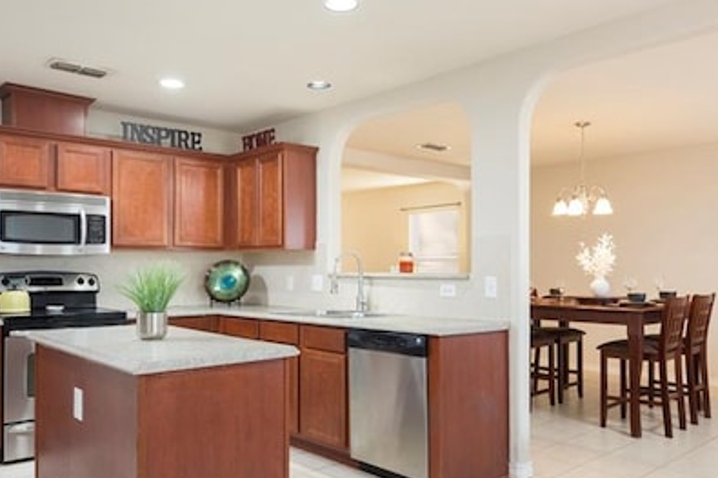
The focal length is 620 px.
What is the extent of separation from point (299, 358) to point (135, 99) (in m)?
2.34

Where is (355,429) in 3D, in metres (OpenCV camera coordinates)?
(-0.02, 1.12, 3.60)

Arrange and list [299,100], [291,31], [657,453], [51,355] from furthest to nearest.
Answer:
[299,100] > [657,453] > [291,31] > [51,355]

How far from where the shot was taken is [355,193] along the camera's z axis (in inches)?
407

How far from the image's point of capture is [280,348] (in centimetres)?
245

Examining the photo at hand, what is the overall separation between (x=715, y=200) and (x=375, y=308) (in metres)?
4.02

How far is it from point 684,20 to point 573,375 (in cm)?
437

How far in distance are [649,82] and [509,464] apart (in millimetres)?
2740

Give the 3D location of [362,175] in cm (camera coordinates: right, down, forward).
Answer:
(4, -83, 825)

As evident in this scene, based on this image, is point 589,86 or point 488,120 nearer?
point 488,120

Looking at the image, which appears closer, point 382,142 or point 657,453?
point 657,453

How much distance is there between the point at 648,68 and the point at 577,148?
2560 millimetres

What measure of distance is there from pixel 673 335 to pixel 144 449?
3.96 metres

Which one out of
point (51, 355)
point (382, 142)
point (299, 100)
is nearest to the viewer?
point (51, 355)

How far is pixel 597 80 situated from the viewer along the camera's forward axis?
4.32m

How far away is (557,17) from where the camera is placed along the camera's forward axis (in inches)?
124

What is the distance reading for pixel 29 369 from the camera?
12.5ft

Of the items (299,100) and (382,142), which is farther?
(382,142)

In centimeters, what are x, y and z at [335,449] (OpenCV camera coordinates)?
(-15, 131, 380)

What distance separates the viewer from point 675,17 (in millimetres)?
2997

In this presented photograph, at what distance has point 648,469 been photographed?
3.64 metres

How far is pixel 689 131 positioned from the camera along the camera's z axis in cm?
583

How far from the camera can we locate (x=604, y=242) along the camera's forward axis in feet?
20.8
